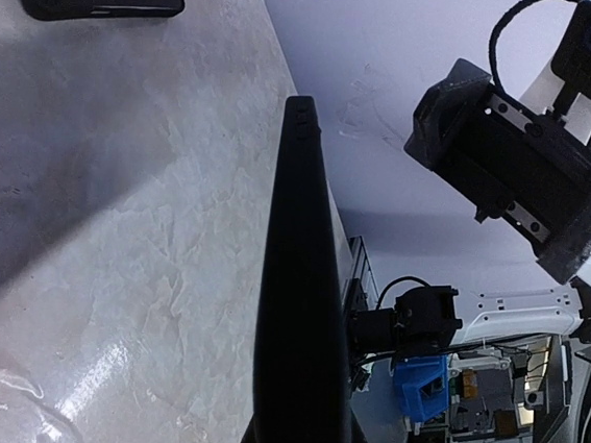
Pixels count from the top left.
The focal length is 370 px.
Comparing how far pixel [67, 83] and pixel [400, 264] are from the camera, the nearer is pixel [67, 83].
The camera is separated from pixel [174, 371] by 19.9 cm.
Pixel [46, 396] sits 12.1 cm from the camera.
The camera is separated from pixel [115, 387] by 15.7 cm.
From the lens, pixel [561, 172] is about 16.6 cm away.
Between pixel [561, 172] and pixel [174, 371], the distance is 25.1 cm.
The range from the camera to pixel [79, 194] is 16.3 cm.
